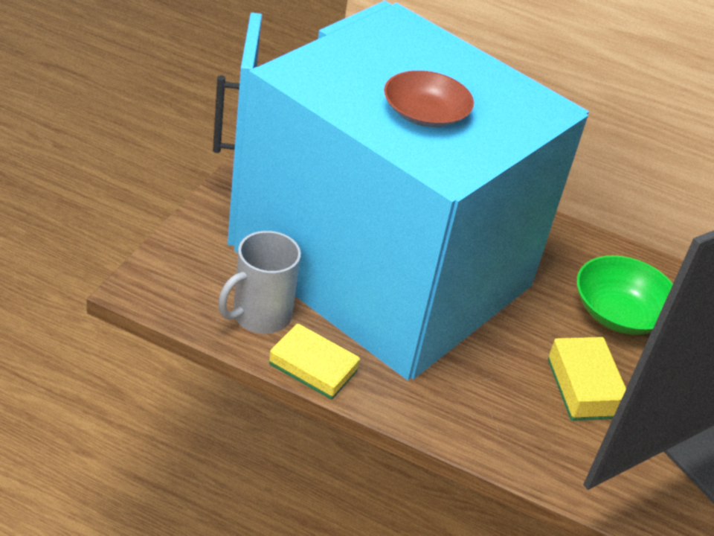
Relative to the camera, the mug sits at a depth of 4 feet.
The camera sees the sponge located at x=586, y=377 at a depth of 5 feet.
